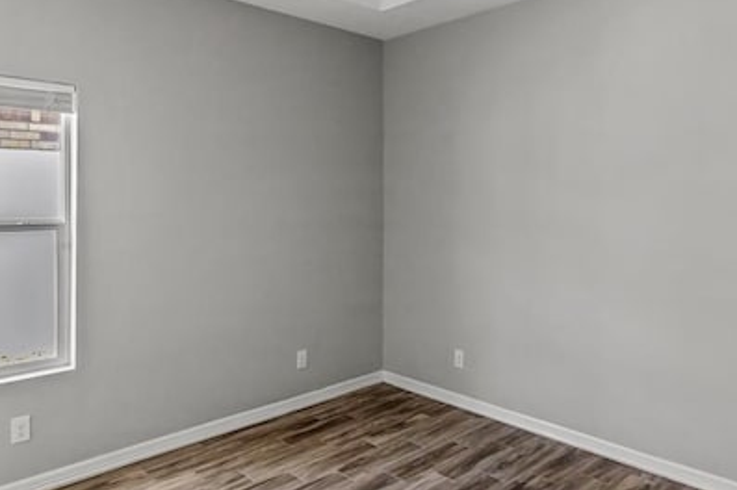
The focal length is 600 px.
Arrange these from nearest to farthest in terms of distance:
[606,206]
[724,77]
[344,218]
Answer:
[724,77]
[606,206]
[344,218]

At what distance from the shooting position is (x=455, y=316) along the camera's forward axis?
4.19 m

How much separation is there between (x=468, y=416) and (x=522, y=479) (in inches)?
33.9

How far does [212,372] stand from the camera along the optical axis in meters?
3.72

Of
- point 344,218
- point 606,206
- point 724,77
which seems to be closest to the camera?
point 724,77

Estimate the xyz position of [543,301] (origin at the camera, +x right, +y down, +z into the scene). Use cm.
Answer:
(106, 34, 367)

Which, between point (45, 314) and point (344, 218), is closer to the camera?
point (45, 314)

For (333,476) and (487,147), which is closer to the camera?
(333,476)

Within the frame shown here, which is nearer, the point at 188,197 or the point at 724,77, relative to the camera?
the point at 724,77

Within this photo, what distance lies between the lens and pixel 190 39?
3.46m

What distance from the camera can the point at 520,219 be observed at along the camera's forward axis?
12.3 ft

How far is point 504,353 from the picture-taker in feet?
12.8

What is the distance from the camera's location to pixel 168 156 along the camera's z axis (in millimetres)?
3429

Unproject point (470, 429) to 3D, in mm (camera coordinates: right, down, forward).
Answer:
(636, 1138, 3803)

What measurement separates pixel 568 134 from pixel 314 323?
2101 millimetres

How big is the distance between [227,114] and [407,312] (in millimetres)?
1936

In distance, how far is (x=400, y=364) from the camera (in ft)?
15.1

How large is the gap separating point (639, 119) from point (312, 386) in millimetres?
2708

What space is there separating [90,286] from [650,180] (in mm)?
2999

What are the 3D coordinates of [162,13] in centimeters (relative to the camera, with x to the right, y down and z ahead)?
(-116, -130, 334)

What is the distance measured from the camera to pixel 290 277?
4.08 metres

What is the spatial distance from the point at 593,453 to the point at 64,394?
2.85m

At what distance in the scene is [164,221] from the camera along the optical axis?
11.3ft
